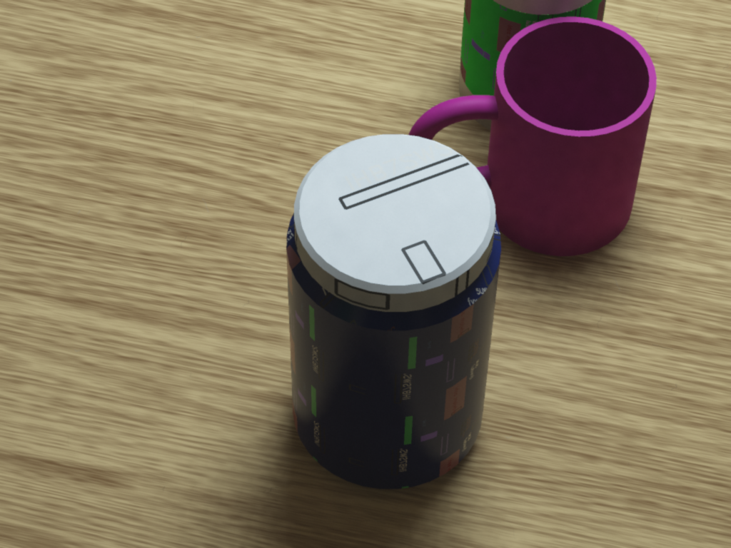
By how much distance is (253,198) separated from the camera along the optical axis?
0.847 metres

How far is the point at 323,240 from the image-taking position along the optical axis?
66.3 centimetres

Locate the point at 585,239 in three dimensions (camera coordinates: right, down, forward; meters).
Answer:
(0.094, -0.015, 0.822)

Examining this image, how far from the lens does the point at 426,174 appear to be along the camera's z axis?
680 millimetres

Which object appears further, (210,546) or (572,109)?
(572,109)

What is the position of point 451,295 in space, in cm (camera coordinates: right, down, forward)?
(3.0, 0.8, 66.3)

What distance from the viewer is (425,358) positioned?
682 millimetres

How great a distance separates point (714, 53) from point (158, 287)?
0.943 ft

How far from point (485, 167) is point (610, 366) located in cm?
10.3

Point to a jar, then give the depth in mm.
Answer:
(391,309), 660 mm

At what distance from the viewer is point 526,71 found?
0.818 meters

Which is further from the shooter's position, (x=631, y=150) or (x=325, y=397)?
(x=631, y=150)

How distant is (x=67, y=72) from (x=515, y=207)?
0.738 feet

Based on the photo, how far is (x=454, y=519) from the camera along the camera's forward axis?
0.754 meters

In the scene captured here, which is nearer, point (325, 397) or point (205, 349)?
point (325, 397)

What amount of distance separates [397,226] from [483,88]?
0.203m

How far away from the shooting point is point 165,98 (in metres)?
0.881

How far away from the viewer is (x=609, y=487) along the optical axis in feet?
2.502
